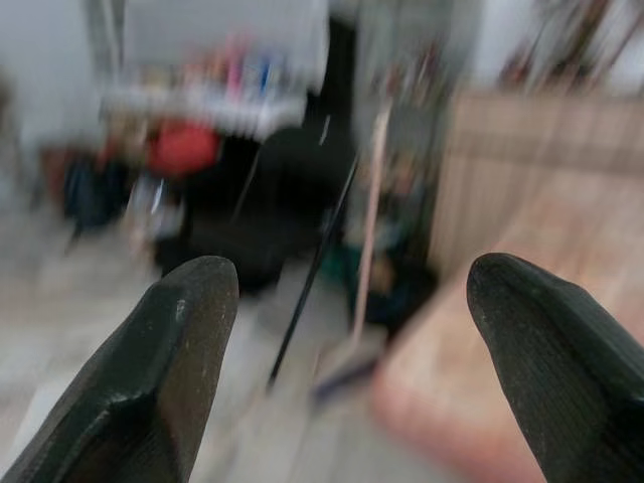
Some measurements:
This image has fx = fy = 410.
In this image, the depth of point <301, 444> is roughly 0.933 metres.
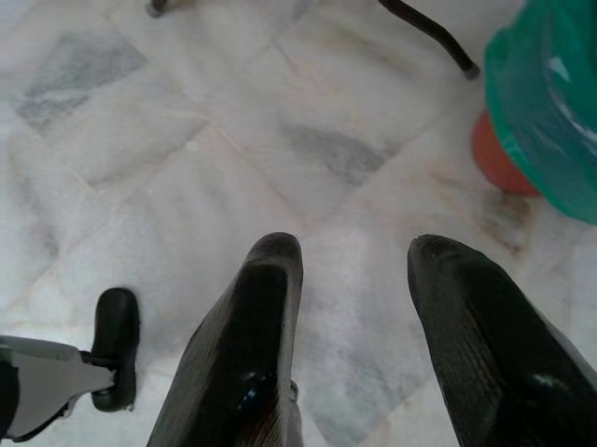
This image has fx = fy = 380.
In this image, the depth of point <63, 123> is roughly 0.714 metres.
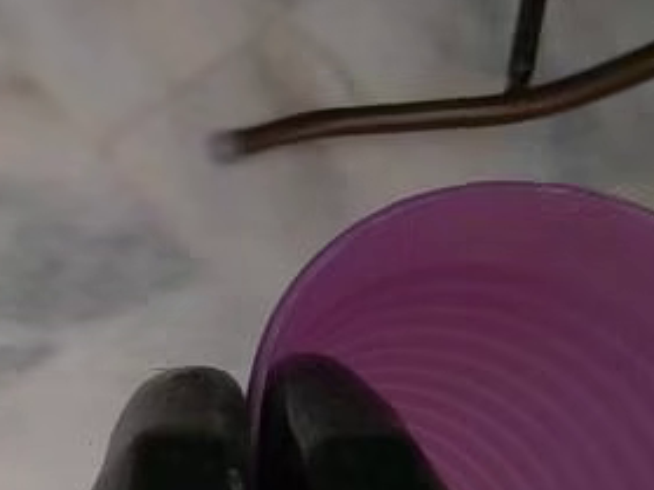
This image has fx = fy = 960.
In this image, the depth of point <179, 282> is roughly 0.772 metres.
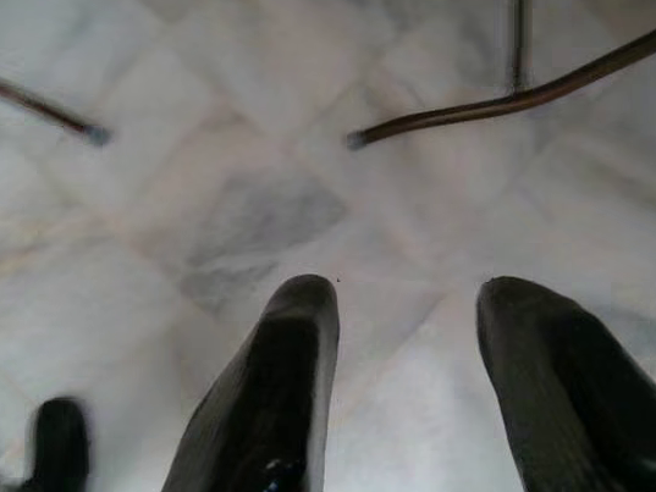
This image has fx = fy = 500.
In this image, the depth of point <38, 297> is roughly 0.682 metres.
